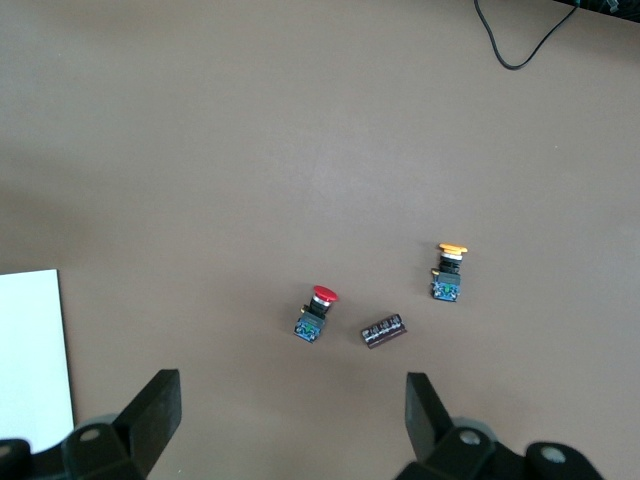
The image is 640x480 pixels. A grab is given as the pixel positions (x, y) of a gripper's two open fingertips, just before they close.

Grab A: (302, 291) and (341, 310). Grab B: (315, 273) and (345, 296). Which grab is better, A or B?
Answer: A

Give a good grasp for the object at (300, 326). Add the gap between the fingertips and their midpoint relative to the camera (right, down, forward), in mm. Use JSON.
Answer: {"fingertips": [[298, 304], [332, 321]], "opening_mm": 57, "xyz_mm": [-10, 107, 583]}

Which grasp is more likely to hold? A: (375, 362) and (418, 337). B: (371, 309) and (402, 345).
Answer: B

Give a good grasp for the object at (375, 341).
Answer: [[375, 315], [390, 343]]

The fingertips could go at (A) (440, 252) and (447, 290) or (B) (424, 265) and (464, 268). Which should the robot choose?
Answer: B

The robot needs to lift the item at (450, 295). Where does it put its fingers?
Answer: [[425, 268], [463, 274]]

